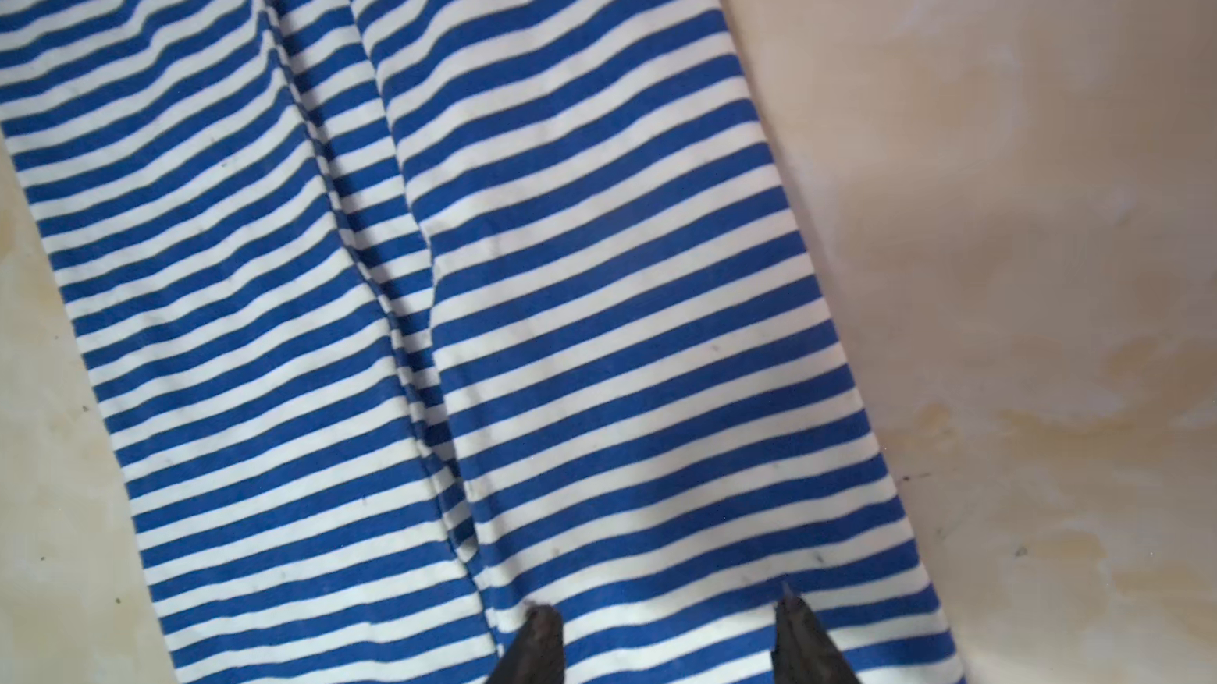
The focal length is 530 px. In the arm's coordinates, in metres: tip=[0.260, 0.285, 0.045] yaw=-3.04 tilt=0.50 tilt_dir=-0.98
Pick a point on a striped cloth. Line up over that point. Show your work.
Striped cloth: at (471, 380)
Spot straight below the gripper: (695, 550)
Offset right in the image ≈ -0.054 m
Offset up in the image ≈ 0.038 m
Image right, in the arm's axes = (cos(yaw), sin(yaw)) = (cos(-3.04), sin(-3.04)) = (-0.995, -0.101)
Image up, in the arm's axes = (-sin(yaw), cos(yaw)) = (0.101, -0.995)
Move = offset right × image right + offset up × image up = -0.054 × (-0.995, -0.101) + 0.038 × (0.101, -0.995) = (0.058, -0.032) m
Goal = tip + move = (0.260, 0.285) + (0.058, -0.032) = (0.318, 0.253) m
Distance to move = √(0.058² + (-0.032)²) = 0.066 m
Lined up before the move (within 0.02 m)? 0.066 ≥ 0.02, so no
